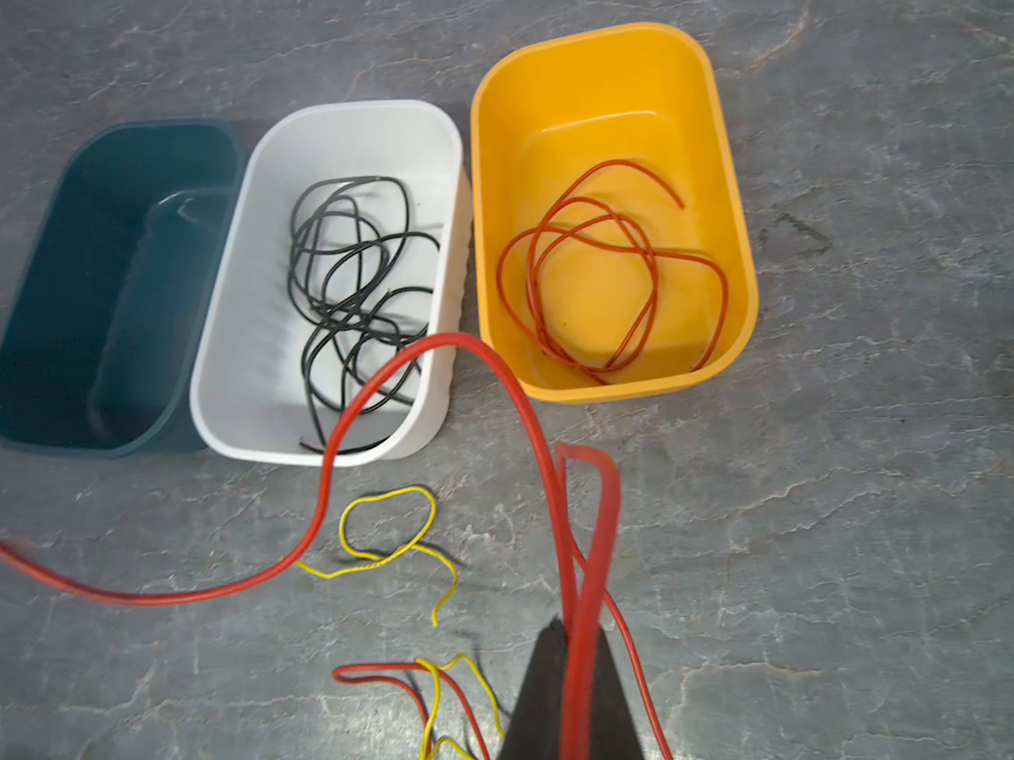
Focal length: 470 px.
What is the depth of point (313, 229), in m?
0.39
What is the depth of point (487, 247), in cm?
30.7
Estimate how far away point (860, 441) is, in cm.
30.4
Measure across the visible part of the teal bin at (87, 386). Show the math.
True span: about 24.7 cm
Edges: (89, 457), (137, 123)
Span in pixels = sqrt((137 - 89)^2 + (457 - 123)^2) = 337 px
